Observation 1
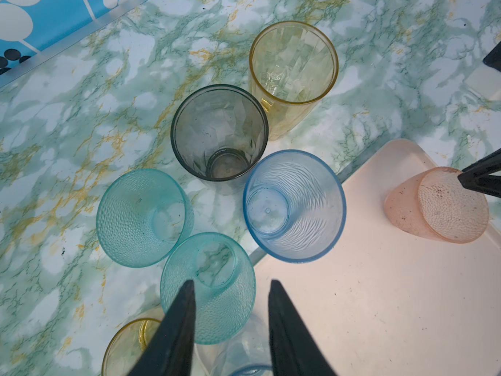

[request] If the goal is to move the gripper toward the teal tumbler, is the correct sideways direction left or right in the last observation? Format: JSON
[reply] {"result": "left"}
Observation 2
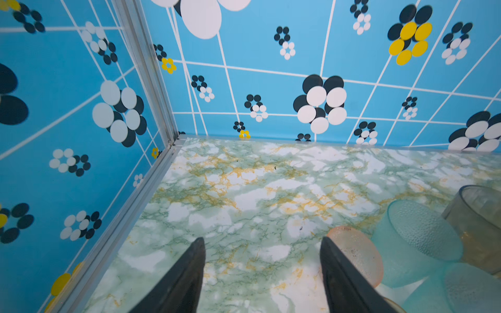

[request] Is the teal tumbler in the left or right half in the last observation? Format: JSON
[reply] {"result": "right"}
